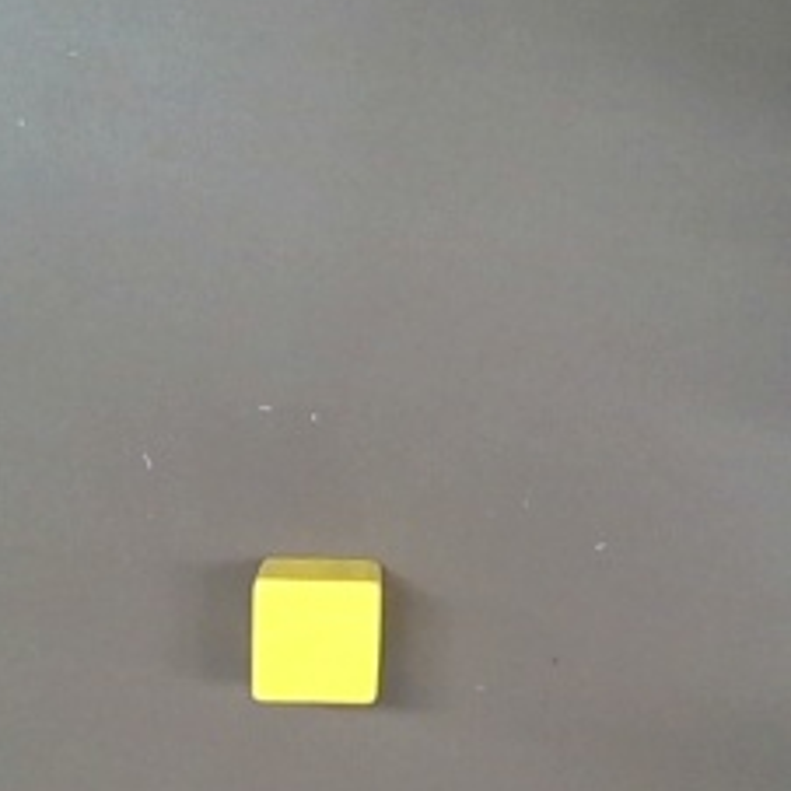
I'm about to grab the yellow block located at (x=320, y=607). How wide is it (inches)? Leave out the unit. Answer: 1.9
How far off is the yellow block located at (x=320, y=607) from whoever took this picture (inches)? Leave out the unit. Answer: 20.8
